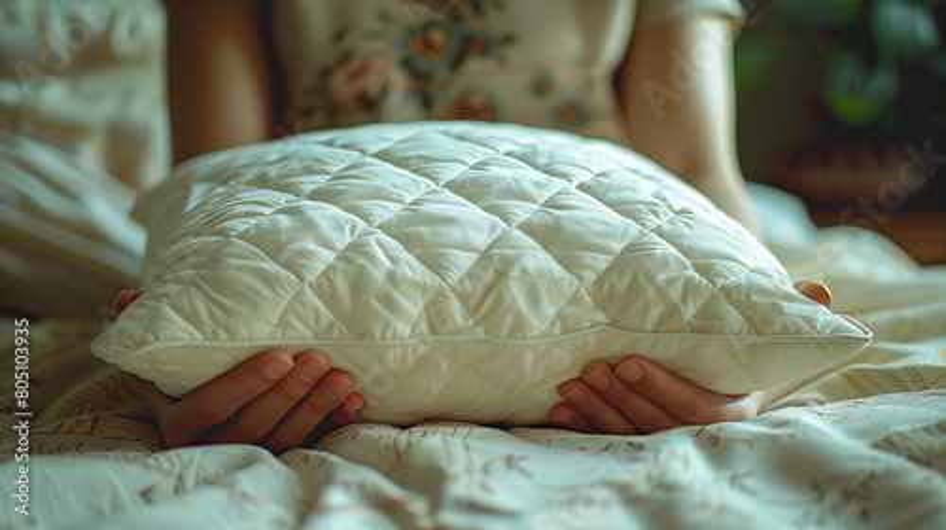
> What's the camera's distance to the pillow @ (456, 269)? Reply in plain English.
The pillow @ (456, 269) sits about 48.9cm away.
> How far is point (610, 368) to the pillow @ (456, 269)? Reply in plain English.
approx 9.6cm
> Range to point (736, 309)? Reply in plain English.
About 49.0cm.
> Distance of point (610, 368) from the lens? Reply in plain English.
Point (610, 368) sits about 50.4cm away.
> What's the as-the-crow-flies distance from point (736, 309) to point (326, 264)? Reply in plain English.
~20.8cm
